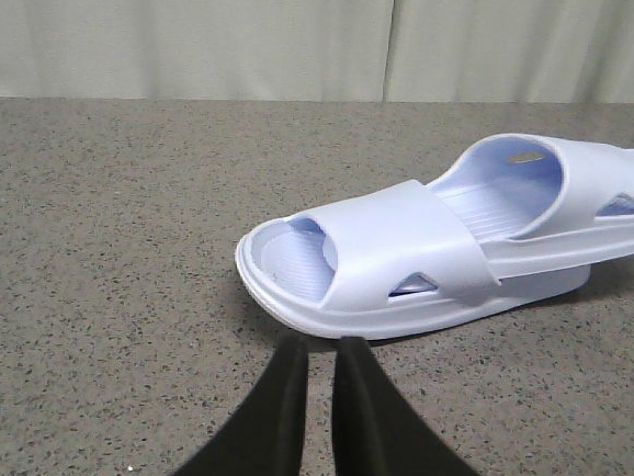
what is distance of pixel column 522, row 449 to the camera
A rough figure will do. 10 in
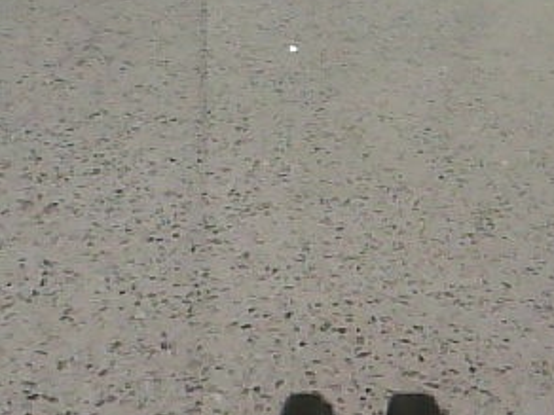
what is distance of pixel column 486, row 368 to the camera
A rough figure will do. 9 in
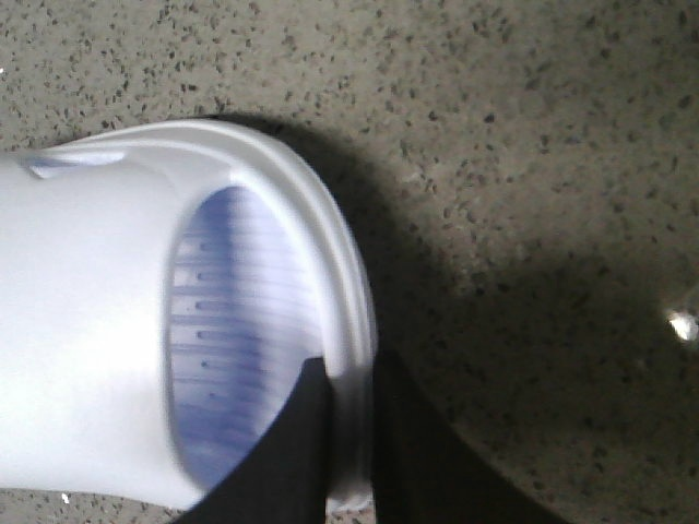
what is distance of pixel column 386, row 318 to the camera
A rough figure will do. 6 in
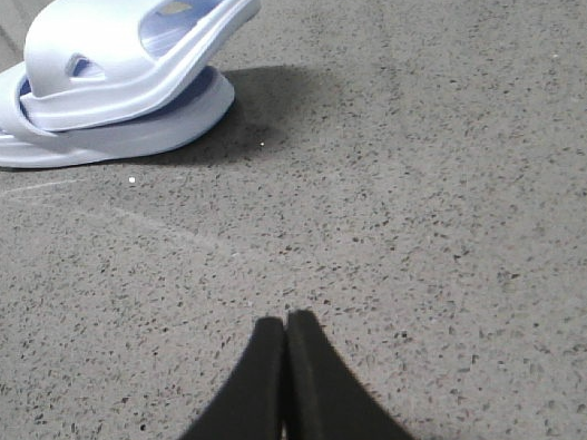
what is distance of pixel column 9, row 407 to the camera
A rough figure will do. 10 in
